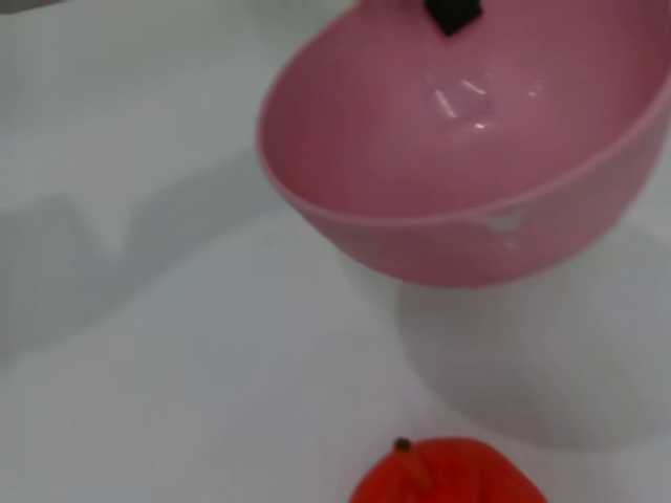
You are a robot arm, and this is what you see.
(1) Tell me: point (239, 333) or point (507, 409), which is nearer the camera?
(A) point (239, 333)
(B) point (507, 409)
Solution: B
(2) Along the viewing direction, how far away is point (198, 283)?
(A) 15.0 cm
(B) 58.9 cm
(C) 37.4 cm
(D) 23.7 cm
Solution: C
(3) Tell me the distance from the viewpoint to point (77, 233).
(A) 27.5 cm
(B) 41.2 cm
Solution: B
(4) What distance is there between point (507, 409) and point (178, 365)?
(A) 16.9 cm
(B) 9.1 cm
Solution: A
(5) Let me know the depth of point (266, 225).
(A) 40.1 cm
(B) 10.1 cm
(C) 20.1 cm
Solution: A
